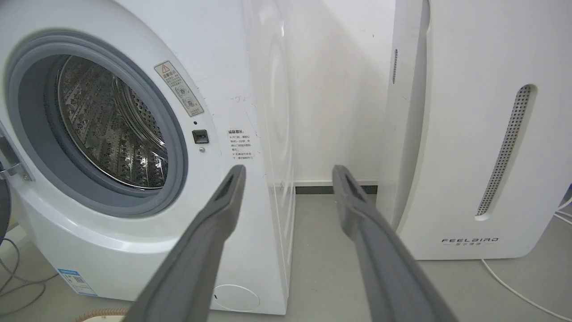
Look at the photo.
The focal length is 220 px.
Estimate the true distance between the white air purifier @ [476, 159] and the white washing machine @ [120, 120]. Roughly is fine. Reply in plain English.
99 centimetres

